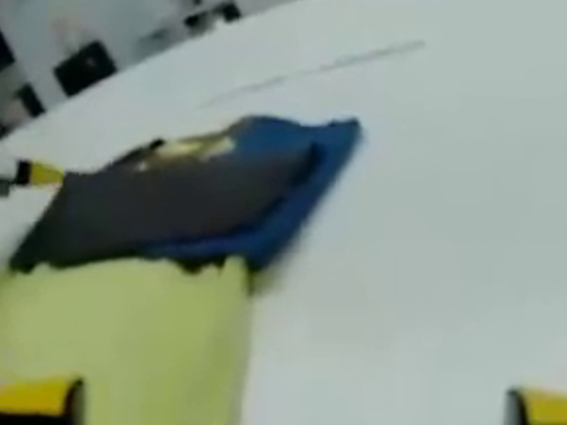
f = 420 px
[INFO] camera-to-point at x=14, y=141 distance: 48 inches
[INFO] the point at x=326, y=358 distance to camera: 7 inches
[INFO] camera depth of the point at x=143, y=340: 8 inches
[INFO] depth to the garment at x=170, y=228: 11 inches
[INFO] farther from camera (the point at x=419, y=218 vs the point at x=380, y=0): The point at x=380, y=0
[INFO] the point at x=439, y=58 to the garment at x=170, y=228 straight line: 11 inches
